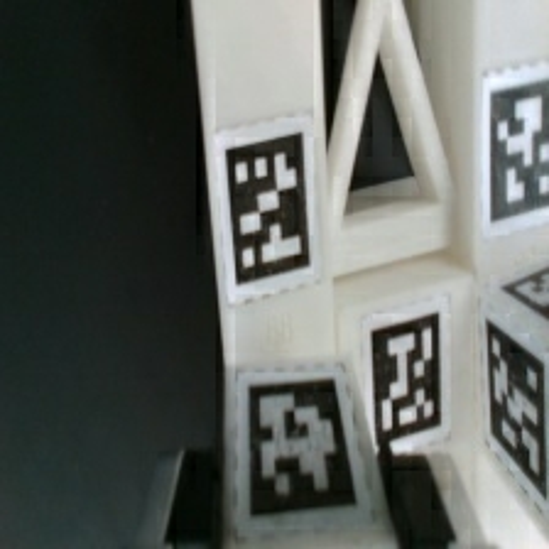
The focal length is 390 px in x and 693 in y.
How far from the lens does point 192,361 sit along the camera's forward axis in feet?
0.68

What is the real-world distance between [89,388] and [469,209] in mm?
183

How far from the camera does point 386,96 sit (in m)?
0.20

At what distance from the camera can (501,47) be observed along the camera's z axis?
103 millimetres

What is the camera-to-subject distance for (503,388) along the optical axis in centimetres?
10.1

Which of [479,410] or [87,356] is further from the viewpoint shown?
[87,356]

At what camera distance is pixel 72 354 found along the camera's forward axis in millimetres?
198

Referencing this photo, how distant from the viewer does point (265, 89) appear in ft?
0.31

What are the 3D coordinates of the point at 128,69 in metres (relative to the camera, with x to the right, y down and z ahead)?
(-0.071, -0.053, 0.183)

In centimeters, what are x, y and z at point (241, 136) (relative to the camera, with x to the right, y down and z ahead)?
(-0.9, -1.9, 9.6)

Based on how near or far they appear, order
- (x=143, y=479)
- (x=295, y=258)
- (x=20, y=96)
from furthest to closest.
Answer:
1. (x=143, y=479)
2. (x=20, y=96)
3. (x=295, y=258)

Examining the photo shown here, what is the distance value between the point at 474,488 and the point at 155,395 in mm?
153

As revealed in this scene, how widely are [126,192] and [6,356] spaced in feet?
0.25

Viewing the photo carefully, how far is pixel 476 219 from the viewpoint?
0.353ft

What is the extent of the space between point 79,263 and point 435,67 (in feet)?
0.55

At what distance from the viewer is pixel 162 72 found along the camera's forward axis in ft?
0.61

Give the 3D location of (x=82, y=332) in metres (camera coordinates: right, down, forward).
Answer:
(-0.100, 0.018, 0.197)

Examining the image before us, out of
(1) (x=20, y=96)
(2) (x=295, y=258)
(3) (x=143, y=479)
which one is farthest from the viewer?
(3) (x=143, y=479)

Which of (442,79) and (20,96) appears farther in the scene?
(20,96)

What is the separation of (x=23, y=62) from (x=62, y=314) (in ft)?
0.23

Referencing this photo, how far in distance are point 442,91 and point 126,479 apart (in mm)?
187

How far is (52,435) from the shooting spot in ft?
0.66

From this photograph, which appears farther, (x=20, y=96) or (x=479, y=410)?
(x=20, y=96)
